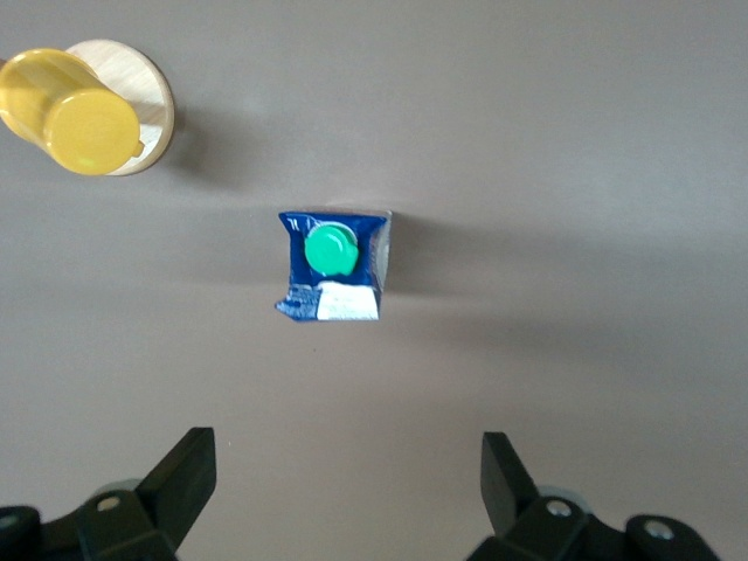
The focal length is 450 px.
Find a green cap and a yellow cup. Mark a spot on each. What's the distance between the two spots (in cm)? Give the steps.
Green cap: at (331, 250), depth ≈ 28.5 cm
Yellow cup: at (55, 104), depth ≈ 30.8 cm
Offset in the image plane ≈ 21.7 cm
Depth offset = 30.8 - 28.5 = 2.3 cm
Total distance = √(offset in the image plane² + depth offset²) = √(21.7² + 2.3²) = 21.8 cm
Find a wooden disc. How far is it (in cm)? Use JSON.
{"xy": [123, 69], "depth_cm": 45.2}
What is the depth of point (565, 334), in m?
0.498
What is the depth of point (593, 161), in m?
0.465
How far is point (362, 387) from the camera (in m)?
0.517
